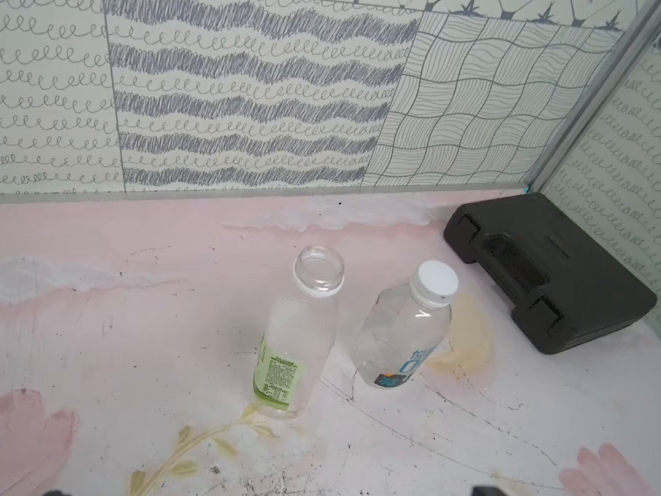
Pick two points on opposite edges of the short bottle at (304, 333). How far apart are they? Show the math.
Actual span ≈ 5.7 cm
Edges: (268, 322), (333, 342)
Span in pixels = sqrt((333 - 268)^2 + (342 - 322)^2) = 68 px
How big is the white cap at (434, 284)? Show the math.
Actual span ≈ 4.0 cm
Edges: (413, 273), (454, 294)
Span in pixels = sqrt((454 - 413)^2 + (294 - 273)^2) = 46 px
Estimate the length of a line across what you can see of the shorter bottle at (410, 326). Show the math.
Actual span ≈ 7.1 cm
Edges: (377, 299), (435, 346)
Span in pixels = sqrt((435 - 377)^2 + (346 - 299)^2) = 75 px
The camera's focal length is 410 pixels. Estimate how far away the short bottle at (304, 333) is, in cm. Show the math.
Distance = focal length * actual span / span in pixels = 410 * 5.7 / 68 = 34.4 cm
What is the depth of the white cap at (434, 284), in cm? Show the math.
Distance = focal length * actual span / span in pixels = 410 * 4.0 / 46 = 35.7 cm
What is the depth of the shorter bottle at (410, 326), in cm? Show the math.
Distance = focal length * actual span / span in pixels = 410 * 7.1 / 75 = 38.8 cm
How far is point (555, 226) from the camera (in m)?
0.64
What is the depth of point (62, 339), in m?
0.46
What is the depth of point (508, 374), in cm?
52.9
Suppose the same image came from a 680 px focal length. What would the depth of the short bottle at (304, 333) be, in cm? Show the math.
Distance = focal length * actual span / span in pixels = 680 * 5.7 / 68 = 57.0 cm
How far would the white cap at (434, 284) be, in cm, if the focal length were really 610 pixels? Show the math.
Distance = focal length * actual span / span in pixels = 610 * 4.0 / 46 = 53.0 cm
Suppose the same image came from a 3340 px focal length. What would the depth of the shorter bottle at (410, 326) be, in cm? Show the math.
Distance = focal length * actual span / span in pixels = 3340 * 7.1 / 75 = 316.2 cm
